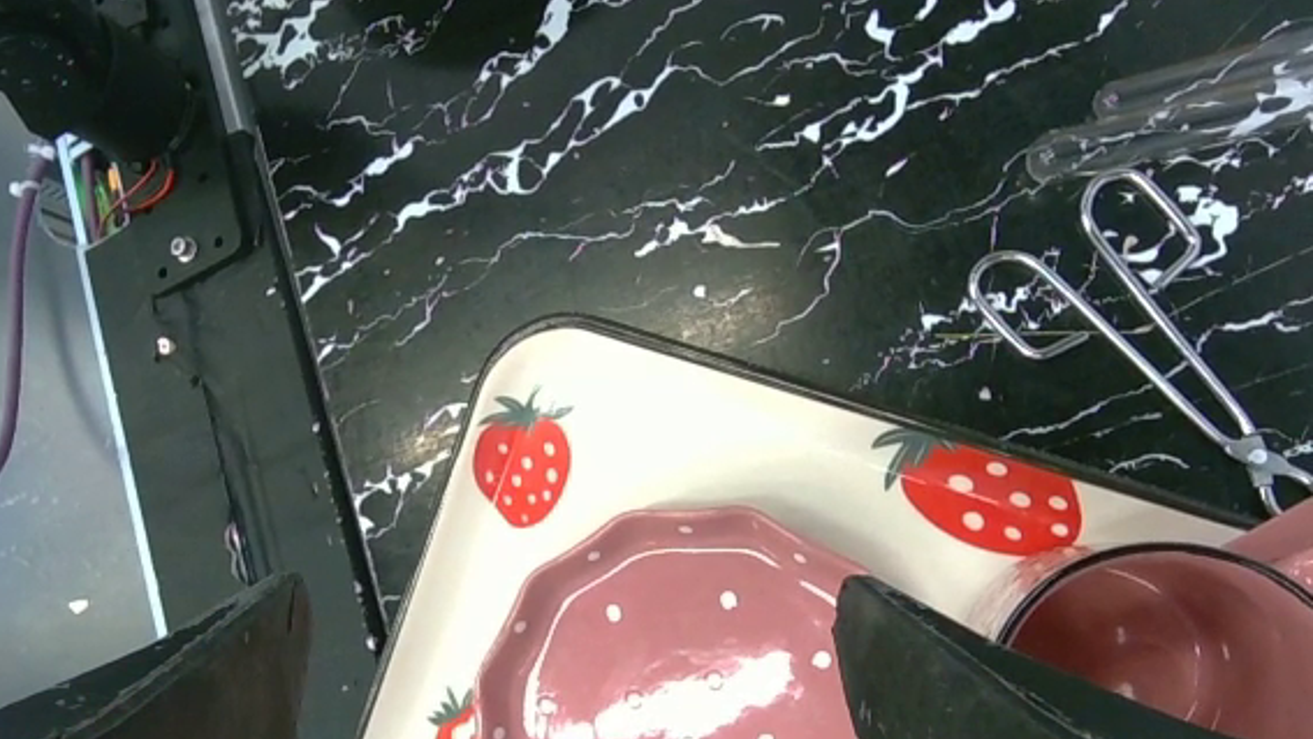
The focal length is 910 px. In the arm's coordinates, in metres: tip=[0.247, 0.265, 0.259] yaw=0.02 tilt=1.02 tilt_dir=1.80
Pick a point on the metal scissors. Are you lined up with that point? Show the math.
Metal scissors: at (1244, 445)
Spot straight below the gripper: (762, 590)
Gap right in the image ≈ 0.175 m
Gap up in the image ≈ 0.051 m
Image right, in the arm's axes = (cos(yaw), sin(yaw)) = (cos(0.02), sin(0.02)) = (1.000, 0.020)
Image up, in the arm's axes = (-sin(yaw), cos(yaw)) = (-0.020, 1.000)
Move = gap right * image right + gap up * image up = 0.175 * (1.000, 0.020) + 0.051 * (-0.020, 1.000) = (0.174, 0.054) m
Goal = tip + move = (0.247, 0.265) + (0.174, 0.054) = (0.421, 0.319) m
Length of the move = sqrt(0.174^2 + 0.054^2) = 0.182 m
Lined up (within 0.02 m)? 0.182 >= 0.02, so no
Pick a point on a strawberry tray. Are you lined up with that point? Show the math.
Strawberry tray: at (596, 422)
Spot straight below the gripper: (762, 590)
Gap right in the image ≈ -0.074 m
Gap up in the image ≈ 0.075 m
Image right, in the arm's axes = (cos(yaw), sin(yaw)) = (cos(0.02), sin(0.02)) = (1.000, 0.020)
Image up, in the arm's axes = (-sin(yaw), cos(yaw)) = (-0.020, 1.000)
Move = gap right * image right + gap up * image up = -0.074 * (1.000, 0.020) + 0.075 * (-0.020, 1.000) = (-0.075, 0.074) m
Goal = tip + move = (0.247, 0.265) + (-0.075, 0.074) = (0.172, 0.339) m
Length of the move = sqrt((-0.075)^2 + 0.074^2) = 0.105 m
Lined up (within 0.02 m)? 0.105 >= 0.02, so no
